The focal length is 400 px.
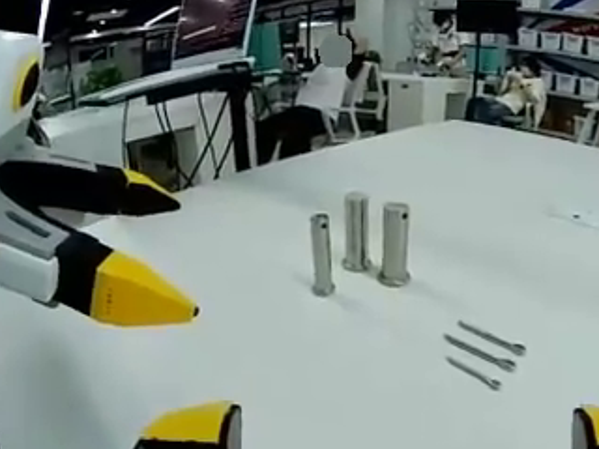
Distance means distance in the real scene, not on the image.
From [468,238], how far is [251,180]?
347mm

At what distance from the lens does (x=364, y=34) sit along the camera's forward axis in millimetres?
5142

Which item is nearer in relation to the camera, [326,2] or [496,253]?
[496,253]

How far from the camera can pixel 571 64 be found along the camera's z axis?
3699 mm

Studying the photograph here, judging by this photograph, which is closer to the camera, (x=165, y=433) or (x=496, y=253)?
(x=165, y=433)

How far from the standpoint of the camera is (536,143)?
83.5 centimetres

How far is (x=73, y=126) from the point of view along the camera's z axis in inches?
69.46

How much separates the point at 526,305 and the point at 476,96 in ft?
12.134

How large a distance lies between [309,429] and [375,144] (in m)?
0.683

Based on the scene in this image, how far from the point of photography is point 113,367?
9.47 inches

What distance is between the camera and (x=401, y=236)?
29.9 centimetres

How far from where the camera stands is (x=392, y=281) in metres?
0.314

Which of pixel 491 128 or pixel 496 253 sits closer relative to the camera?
pixel 496 253

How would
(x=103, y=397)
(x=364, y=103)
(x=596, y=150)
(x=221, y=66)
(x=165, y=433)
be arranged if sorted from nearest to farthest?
1. (x=165, y=433)
2. (x=103, y=397)
3. (x=221, y=66)
4. (x=596, y=150)
5. (x=364, y=103)

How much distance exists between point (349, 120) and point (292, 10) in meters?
3.560

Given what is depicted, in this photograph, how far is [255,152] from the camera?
237.3 cm

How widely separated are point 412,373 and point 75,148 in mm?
1890

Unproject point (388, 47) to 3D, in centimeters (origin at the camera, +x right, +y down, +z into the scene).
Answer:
(117.2, -254.6, 517.4)

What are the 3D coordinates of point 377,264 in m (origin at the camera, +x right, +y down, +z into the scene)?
(0.069, 0.036, 0.346)

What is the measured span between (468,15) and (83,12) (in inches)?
193.76

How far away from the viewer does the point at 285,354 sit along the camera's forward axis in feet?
0.813

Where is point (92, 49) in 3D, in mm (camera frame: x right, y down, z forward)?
(-2863, -2263, 4380)

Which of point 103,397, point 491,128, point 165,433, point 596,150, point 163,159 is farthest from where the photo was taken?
point 163,159
